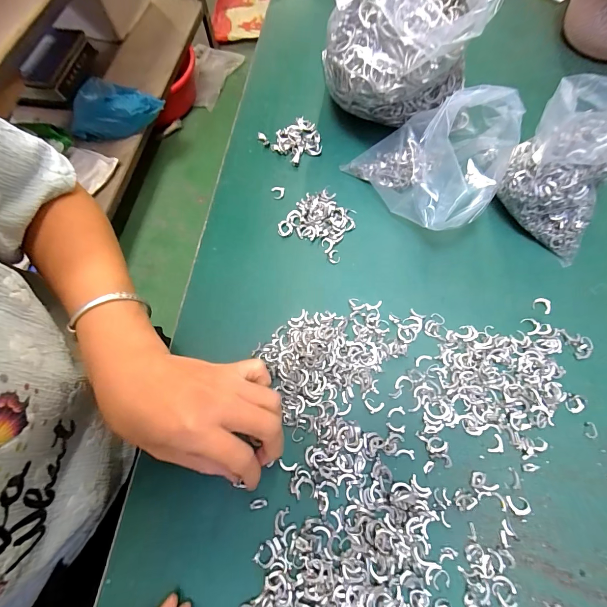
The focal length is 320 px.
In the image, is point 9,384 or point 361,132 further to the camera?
point 361,132

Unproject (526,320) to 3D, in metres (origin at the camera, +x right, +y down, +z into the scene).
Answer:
(0.194, 0.015, 0.279)

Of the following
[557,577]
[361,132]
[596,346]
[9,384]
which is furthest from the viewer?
[361,132]

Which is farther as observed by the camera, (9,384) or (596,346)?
(596,346)

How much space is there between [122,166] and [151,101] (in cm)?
22.9

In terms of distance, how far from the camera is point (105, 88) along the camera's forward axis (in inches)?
39.16

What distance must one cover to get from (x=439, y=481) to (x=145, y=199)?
4.382 feet

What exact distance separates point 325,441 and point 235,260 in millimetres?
178

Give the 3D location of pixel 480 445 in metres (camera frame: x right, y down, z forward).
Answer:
(0.134, 0.107, 0.243)

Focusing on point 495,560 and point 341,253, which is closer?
point 495,560

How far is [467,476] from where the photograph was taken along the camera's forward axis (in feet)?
0.771

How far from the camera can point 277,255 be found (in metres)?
0.308

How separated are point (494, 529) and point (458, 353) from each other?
12.3cm

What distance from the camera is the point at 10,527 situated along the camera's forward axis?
191 millimetres

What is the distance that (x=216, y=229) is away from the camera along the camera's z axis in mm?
317

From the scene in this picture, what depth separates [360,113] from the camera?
0.337 metres

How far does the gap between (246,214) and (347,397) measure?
20.1 cm

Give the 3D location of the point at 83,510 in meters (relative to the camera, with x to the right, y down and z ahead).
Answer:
(-0.173, 0.162, 0.253)

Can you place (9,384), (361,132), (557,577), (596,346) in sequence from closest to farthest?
(9,384), (557,577), (596,346), (361,132)

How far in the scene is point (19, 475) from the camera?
0.620 feet

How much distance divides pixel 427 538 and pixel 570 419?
145 mm

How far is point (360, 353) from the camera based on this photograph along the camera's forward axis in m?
0.265

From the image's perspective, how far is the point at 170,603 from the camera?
0.199 metres
